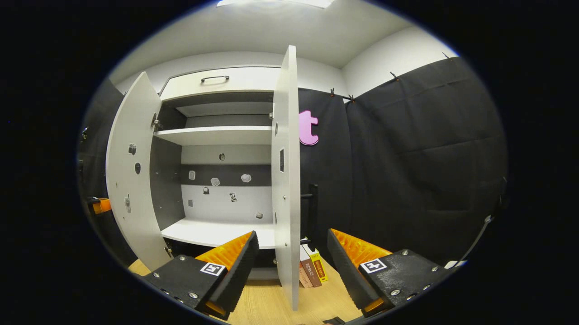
Question: How much extra depth does the spot at pixel (219, 187) have over the spot at pixel (315, 259)? Roughly is fine. Don't use digits.
Answer: Two hundred twenty-seven millimetres

Question: Give me the range from the camera to the spot at pixel (263, 130). Roughly is fine. Don't use digits.
Answer: Five hundred eleven millimetres

Question: Let me know the depth of the spot at pixel (375, 190). Roughly is fine. Don't use digits.
Answer: Nine hundred ninety millimetres

Question: From the spot at pixel (375, 190), how far is the spot at pixel (323, 238)? Roughly is fine. Don't use digits.
Answer: Six hundred thirteen millimetres

